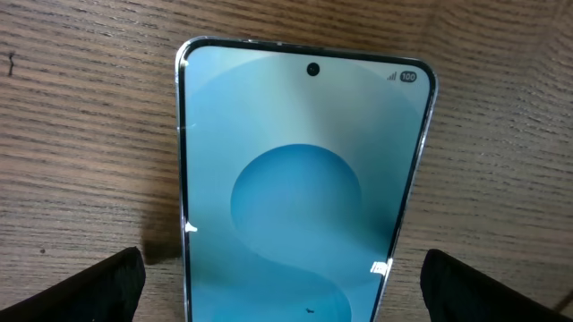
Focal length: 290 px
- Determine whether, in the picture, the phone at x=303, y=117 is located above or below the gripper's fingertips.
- above
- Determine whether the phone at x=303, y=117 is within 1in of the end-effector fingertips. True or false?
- false
